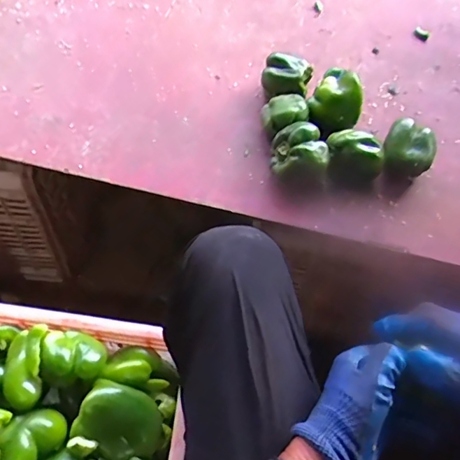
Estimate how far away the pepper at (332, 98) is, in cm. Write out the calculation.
Endpoints: (333, 67), (333, 132)
Actual size: about 9.7 cm
Apparent size = 132 - 67 = 65 px
Focal length: about 480 px
Distance from the camera = focal length * actual size / apparent size = 480 * 9.7 / 65 = 71.6 cm
